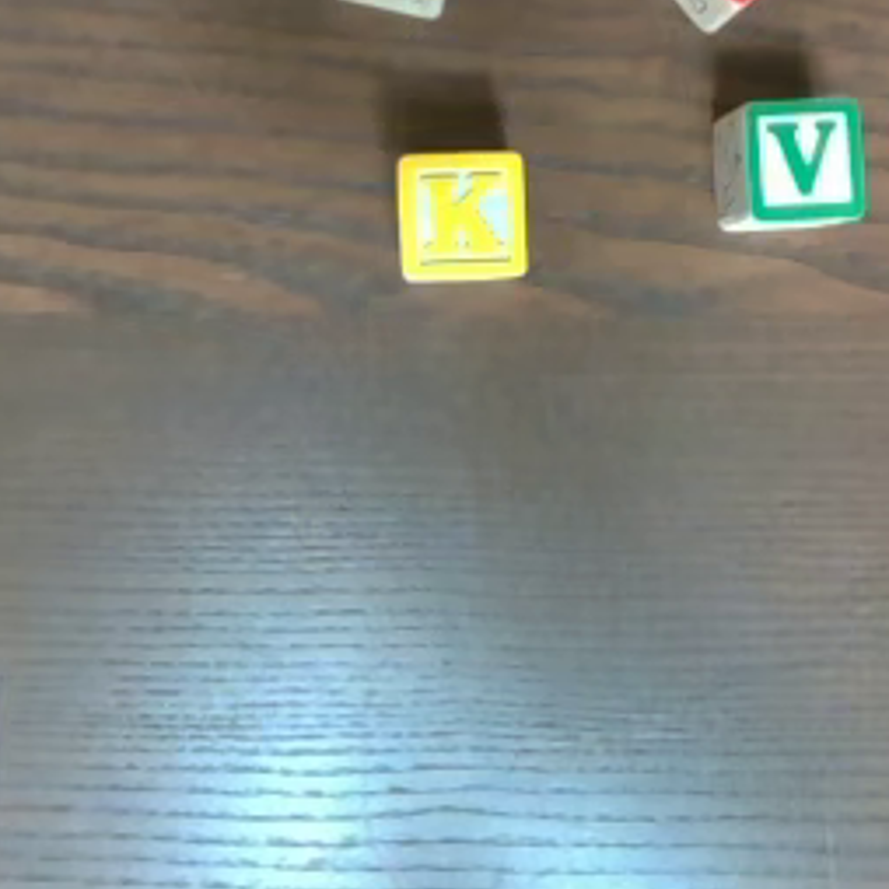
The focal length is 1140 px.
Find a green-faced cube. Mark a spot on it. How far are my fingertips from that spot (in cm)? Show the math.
Where the fingertips would meet: pixel (511, 683), depth: about 9.5 cm
Green-faced cube: pixel (789, 141), depth: about 28.3 cm
Ahead = object depth - fingertip depth = 28.3 - 9.5 = 18.8 cm
Right of the fingertips: about 6.7 cm
Down from the fingertips: about -6.8 cm
Straight-line distance = sqrt(ahead^2 + right^2 + down^2) = sqrt(18.8^2 + 6.7^2 + (-6.8)^2) = 21.1 cm
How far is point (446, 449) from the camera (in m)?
0.30
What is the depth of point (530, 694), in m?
0.30
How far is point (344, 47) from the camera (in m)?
0.30
